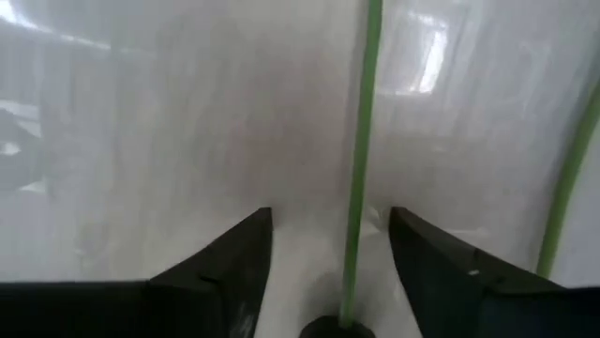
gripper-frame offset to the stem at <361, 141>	1cm to the right / 3cm up / 0cm back
